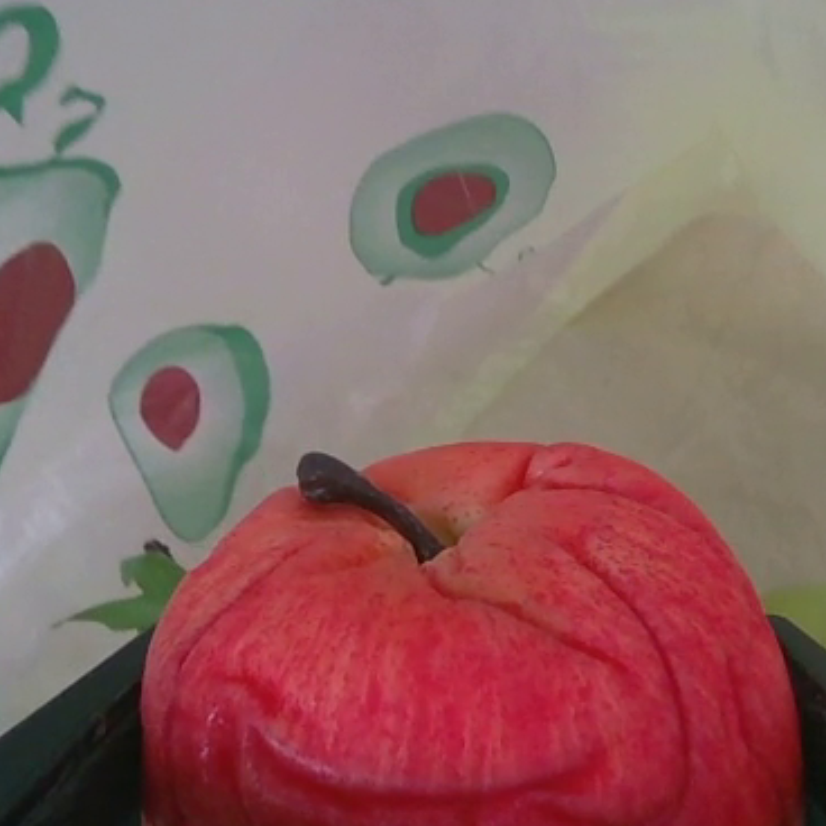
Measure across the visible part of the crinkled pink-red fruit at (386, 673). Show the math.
True span ≈ 5.7 cm
Edges: (147, 673), (784, 673)
Span in pixels = 784 - 147 = 637 px
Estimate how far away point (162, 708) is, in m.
0.075
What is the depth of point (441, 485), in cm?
9.9
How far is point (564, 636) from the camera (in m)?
0.074
